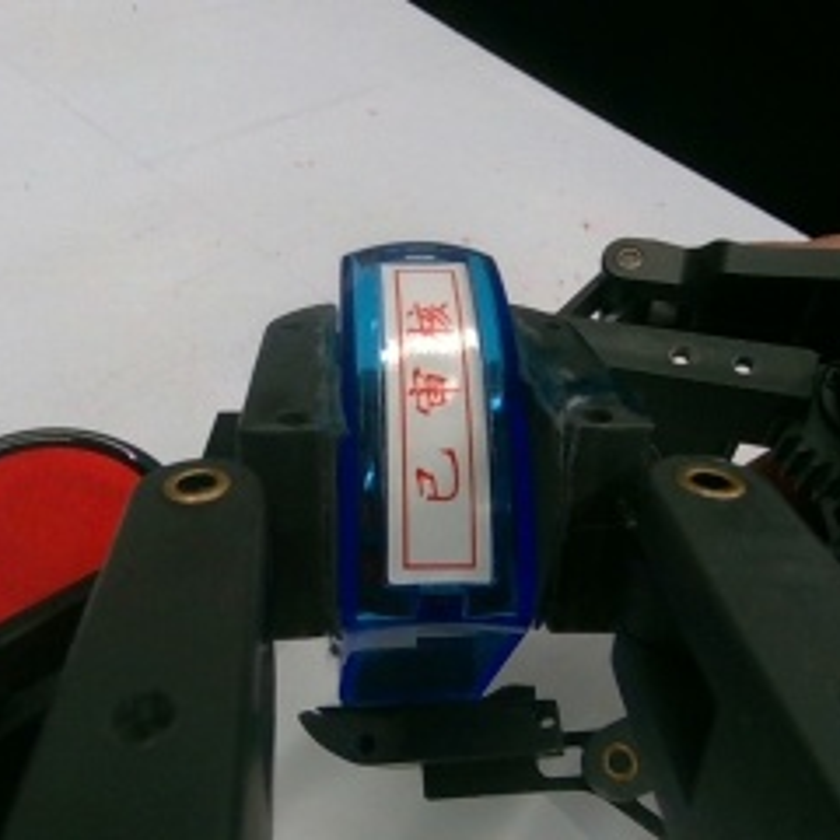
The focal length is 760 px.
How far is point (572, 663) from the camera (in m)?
0.214
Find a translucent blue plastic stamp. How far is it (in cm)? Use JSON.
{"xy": [432, 460], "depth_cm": 9.0}
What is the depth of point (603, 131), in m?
0.460
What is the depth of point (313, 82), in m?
0.400
